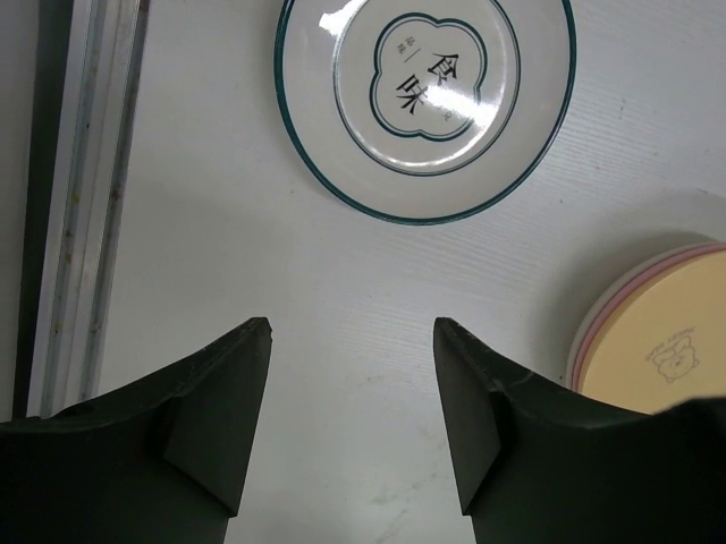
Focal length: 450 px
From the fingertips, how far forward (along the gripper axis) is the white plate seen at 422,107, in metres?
0.178 metres
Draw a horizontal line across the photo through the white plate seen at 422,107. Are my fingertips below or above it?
below
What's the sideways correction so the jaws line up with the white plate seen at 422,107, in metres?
right: 0.042 metres
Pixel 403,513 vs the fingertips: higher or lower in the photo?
lower
